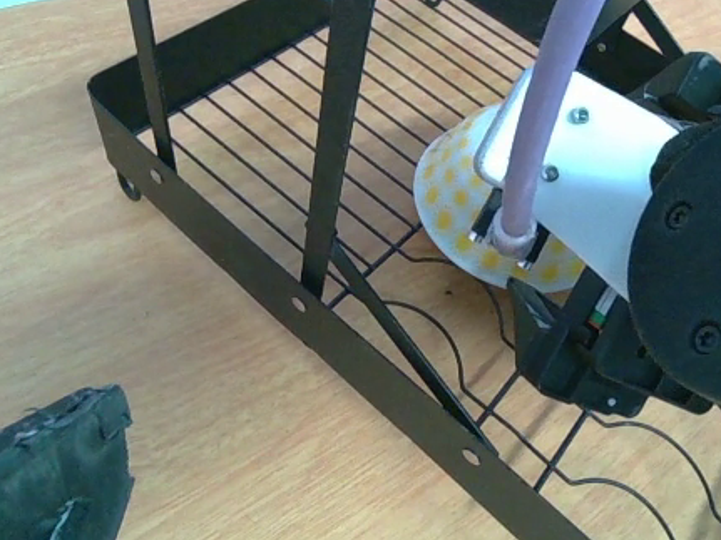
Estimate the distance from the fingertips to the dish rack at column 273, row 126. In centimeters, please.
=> ~34.2 cm
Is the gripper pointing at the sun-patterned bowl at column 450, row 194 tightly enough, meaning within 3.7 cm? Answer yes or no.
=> no
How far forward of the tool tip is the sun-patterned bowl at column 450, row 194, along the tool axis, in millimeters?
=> ~236 mm
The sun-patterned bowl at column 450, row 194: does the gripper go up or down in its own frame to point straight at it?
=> down
